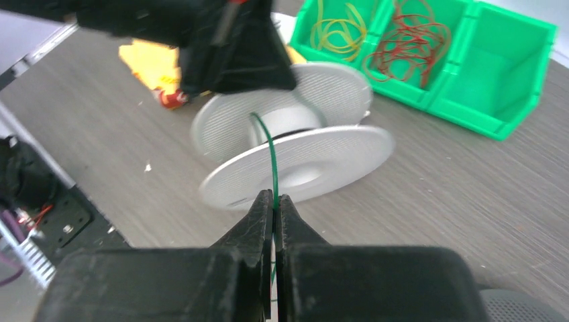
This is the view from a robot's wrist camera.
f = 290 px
The spot at pixel [467, 206] is at a depth of 44 centimeters.
Seen from the camera, of the spot at pixel [165, 37] and the spot at pixel [284, 212] the further one is the spot at pixel [165, 37].
The distance of the spot at pixel [284, 212] from the spot at pixel [467, 206] is about 44 centimeters.
